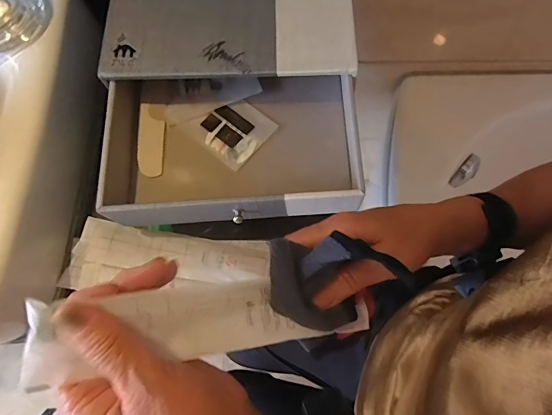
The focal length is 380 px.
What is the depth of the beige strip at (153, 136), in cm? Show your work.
Opposite edges: (153, 105), (148, 177)
Real size ≈ 7.7 cm
Size in pixels = √((153 − 148)² + (177 − 105)²) = 72 px
Depth = focal length × real size ÷ size in pixels = 380 × 7.7 ÷ 72 = 40.6 cm
